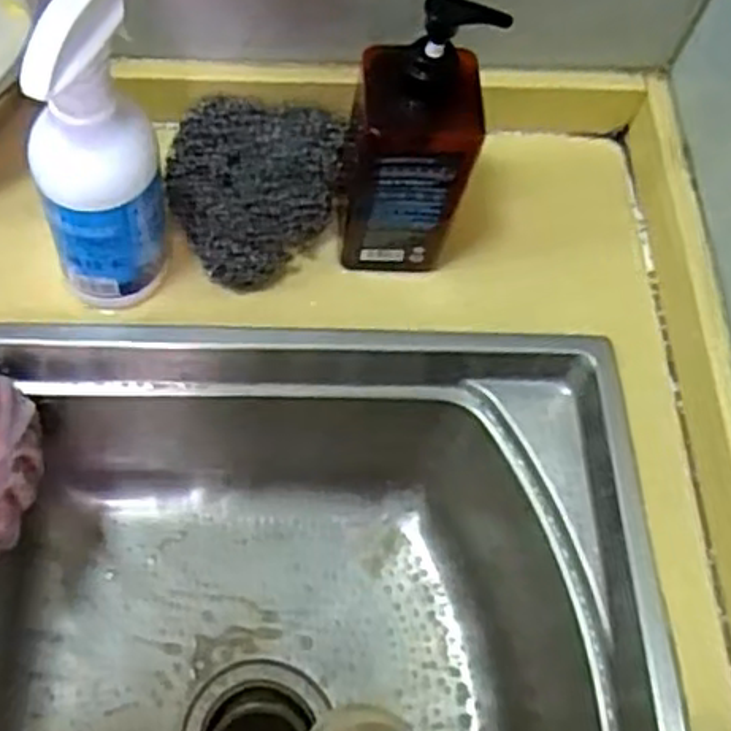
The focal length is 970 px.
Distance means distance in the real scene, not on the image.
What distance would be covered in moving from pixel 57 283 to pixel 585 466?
1.105 feet

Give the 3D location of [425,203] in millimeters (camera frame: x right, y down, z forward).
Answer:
(34, -93, 550)

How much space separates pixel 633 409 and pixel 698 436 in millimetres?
39

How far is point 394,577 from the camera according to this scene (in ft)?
2.457

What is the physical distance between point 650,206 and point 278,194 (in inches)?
9.78

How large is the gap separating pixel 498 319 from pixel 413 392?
2.76 inches

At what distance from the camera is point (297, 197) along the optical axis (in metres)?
0.600

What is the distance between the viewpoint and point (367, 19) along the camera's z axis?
59.2 centimetres

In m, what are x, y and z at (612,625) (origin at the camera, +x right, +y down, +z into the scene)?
(0.134, 0.140, 0.564)

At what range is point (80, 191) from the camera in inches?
18.97

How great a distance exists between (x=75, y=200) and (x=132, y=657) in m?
0.363

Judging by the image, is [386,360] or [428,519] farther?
[428,519]

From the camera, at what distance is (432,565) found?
751 mm

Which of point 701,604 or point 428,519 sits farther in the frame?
point 428,519

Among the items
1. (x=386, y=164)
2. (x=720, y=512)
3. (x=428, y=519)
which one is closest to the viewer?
(x=386, y=164)

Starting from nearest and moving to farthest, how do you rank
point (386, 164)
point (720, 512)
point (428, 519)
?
point (386, 164)
point (720, 512)
point (428, 519)

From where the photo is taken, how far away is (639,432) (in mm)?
608

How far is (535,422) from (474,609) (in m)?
0.195

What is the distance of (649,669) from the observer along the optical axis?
1.816 feet

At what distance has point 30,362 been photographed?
57.1 cm

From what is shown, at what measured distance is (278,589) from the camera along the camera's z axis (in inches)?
29.03

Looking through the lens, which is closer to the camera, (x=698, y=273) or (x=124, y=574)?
(x=698, y=273)

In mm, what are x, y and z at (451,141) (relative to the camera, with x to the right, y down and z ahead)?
(44, -118, 502)
